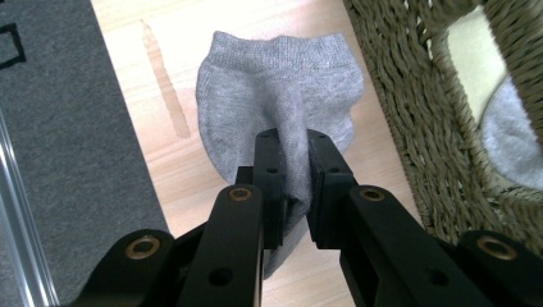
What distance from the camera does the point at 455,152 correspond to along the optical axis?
0.140 meters

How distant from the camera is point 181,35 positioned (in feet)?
0.647

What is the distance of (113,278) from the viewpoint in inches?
2.04

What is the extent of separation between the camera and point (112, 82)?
0.832 meters

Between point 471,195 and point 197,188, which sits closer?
point 471,195

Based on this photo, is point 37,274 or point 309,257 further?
point 37,274

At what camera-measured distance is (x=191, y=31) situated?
0.648ft

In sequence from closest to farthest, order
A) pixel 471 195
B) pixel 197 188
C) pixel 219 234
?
pixel 219 234 < pixel 471 195 < pixel 197 188

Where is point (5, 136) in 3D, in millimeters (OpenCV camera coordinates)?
(-797, -53, 828)

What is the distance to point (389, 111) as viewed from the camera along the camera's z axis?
0.188 metres

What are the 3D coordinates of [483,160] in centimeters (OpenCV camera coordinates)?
(9.8, 0.3, 12.7)

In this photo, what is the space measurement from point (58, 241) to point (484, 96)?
1053 millimetres

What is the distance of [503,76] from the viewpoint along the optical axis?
0.531ft

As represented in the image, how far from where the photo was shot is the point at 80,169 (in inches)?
32.55

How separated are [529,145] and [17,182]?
44.21 inches

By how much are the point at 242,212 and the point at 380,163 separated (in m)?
0.155

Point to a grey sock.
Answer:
[282, 82]

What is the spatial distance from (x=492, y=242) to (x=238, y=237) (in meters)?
0.056
